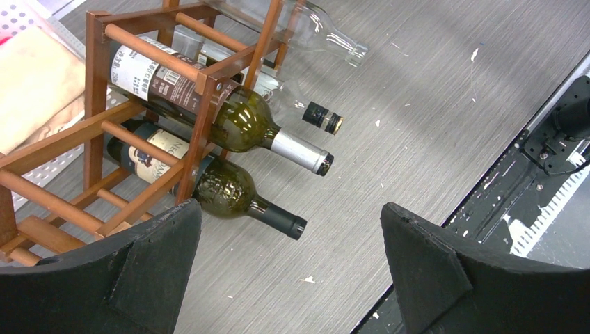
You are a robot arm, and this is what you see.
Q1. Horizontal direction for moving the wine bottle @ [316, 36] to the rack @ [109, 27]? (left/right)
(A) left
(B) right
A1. A

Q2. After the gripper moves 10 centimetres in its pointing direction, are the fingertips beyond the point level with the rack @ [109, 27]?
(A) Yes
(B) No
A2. B

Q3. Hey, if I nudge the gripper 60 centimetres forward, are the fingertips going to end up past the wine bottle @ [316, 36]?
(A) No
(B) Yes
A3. B

